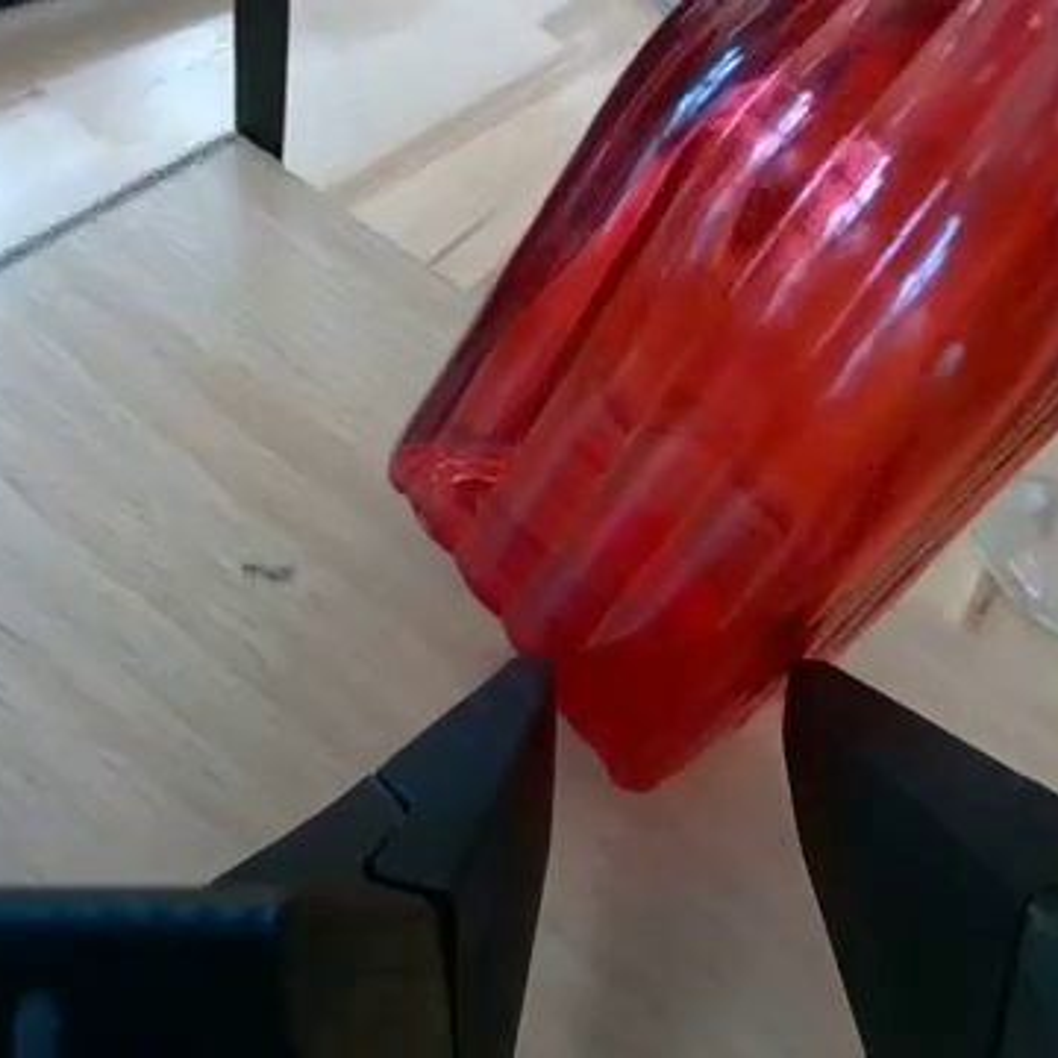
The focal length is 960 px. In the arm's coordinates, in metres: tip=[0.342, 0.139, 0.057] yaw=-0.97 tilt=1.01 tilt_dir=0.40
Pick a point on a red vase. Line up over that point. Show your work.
Red vase: pixel (862, 245)
Where the gripper would land: (684, 703)
Error right in the picture ≈ -0.003 m
Error up in the picture ≈ 0.017 m
Picture right, in the arm's axes = (cos(yaw), sin(yaw)) = (cos(-0.97), sin(-0.97)) = (0.565, -0.825)
Picture up, in the arm's axes = (-sin(yaw), cos(yaw)) = (0.825, 0.565)
Move = error right × picture right + error up × picture up = -0.003 × (0.565, -0.825) + 0.017 × (0.825, 0.565) = (0.012, 0.012) m
Target = tip + move = (0.342, 0.139) + (0.012, 0.012) = (0.354, 0.151) m
Length of the move = √(0.012² + 0.012²) = 0.017 m
Lined up already (within 0.02 m)? 0.017 < 0.02, so yes
